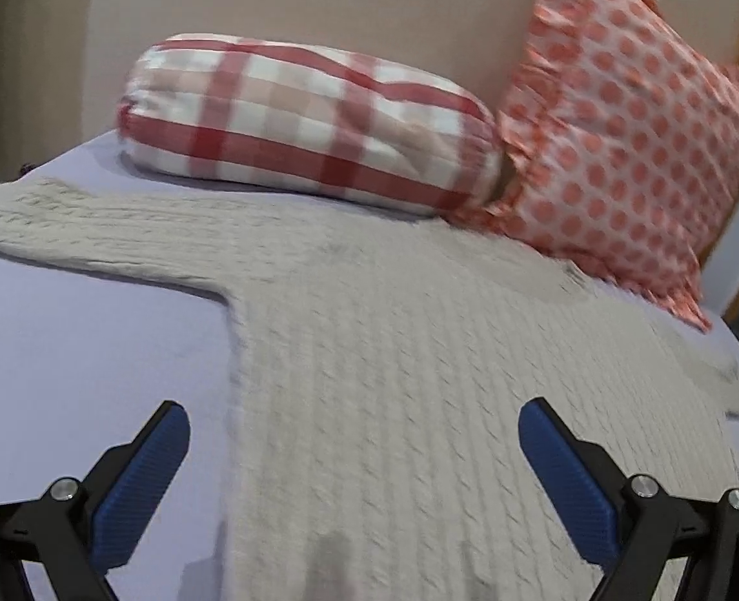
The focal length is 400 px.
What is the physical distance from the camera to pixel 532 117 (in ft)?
1.35

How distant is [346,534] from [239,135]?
1.116ft

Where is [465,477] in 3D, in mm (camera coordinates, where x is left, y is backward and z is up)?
(-54, -202, -99)

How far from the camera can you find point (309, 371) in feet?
0.75

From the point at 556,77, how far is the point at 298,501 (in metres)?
0.49

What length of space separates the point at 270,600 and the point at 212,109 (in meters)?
0.38

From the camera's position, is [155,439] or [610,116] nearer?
[155,439]

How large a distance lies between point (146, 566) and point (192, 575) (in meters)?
0.02

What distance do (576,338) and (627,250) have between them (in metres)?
0.21

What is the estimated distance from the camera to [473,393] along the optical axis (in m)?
0.25

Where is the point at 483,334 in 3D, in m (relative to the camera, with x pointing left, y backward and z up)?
(-0.090, -0.303, -0.026)

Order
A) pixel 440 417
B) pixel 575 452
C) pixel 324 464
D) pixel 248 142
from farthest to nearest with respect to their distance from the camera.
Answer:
pixel 248 142
pixel 440 417
pixel 324 464
pixel 575 452

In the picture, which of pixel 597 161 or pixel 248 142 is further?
pixel 597 161

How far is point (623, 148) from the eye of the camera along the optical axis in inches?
14.99

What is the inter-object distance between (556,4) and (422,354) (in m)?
0.45

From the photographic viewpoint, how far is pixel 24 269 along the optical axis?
21.1 cm

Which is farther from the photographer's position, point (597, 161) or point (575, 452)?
point (597, 161)

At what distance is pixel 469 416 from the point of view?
23.8cm

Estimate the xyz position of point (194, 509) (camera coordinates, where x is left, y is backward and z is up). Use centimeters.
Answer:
(7.8, -14.7, -9.4)

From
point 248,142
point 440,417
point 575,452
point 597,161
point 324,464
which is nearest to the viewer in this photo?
point 575,452

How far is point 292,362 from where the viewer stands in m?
0.23

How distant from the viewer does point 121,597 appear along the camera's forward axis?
10.1 centimetres

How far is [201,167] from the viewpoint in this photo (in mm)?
352
